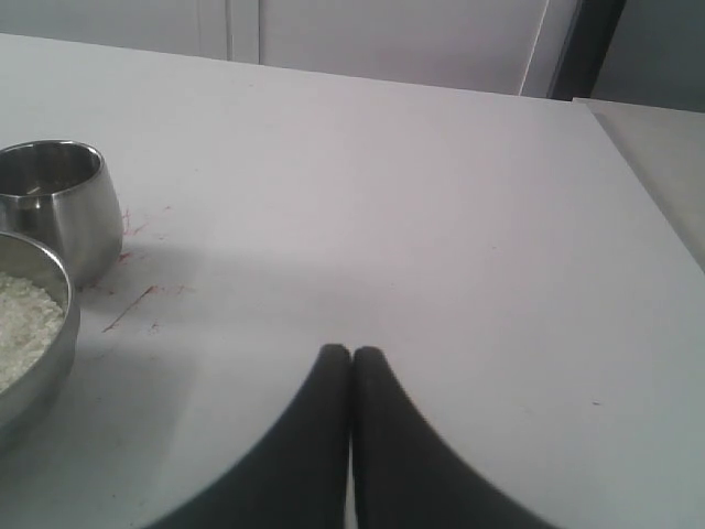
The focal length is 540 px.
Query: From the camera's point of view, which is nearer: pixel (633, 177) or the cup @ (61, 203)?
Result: The cup @ (61, 203).
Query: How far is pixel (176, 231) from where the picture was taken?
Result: 429mm.
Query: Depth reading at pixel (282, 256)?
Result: 419mm.
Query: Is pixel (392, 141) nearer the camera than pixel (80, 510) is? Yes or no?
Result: No.
